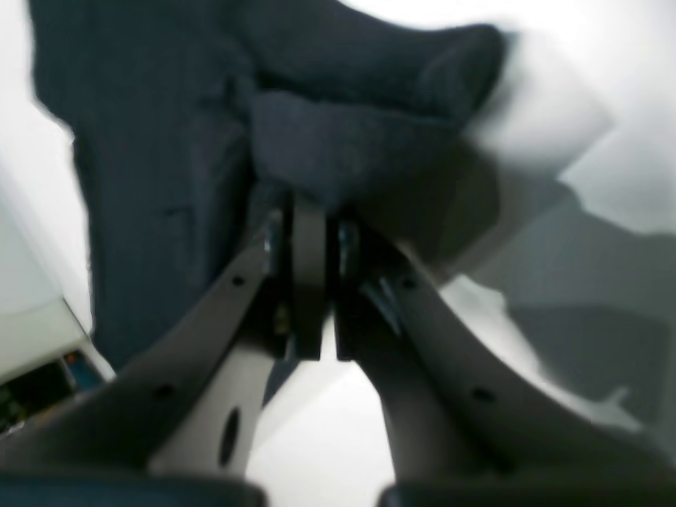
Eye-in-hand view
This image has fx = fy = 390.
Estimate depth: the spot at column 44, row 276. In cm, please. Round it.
Roughly 72 cm.
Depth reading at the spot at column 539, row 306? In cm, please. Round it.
Roughly 14 cm.
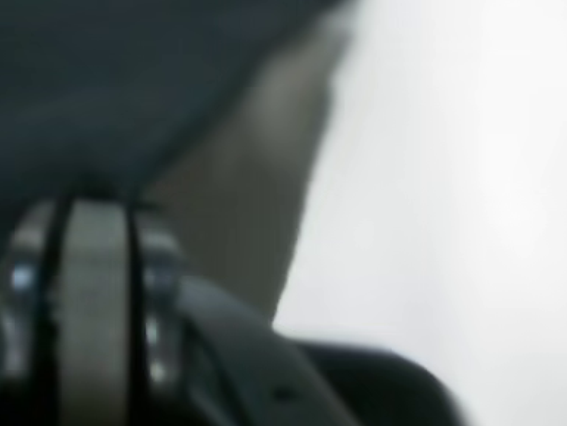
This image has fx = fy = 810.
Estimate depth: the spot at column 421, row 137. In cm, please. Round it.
Roughly 20 cm.
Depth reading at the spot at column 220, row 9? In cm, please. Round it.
Roughly 20 cm.
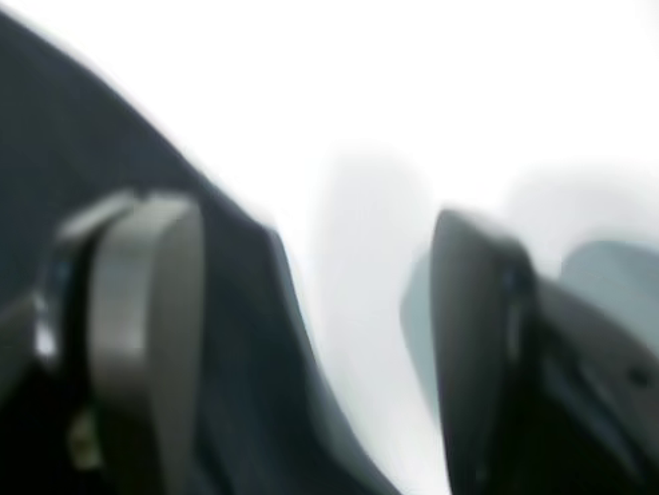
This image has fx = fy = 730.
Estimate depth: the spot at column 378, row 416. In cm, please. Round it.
Roughly 17 cm.
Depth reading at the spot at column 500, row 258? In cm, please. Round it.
Roughly 9 cm.
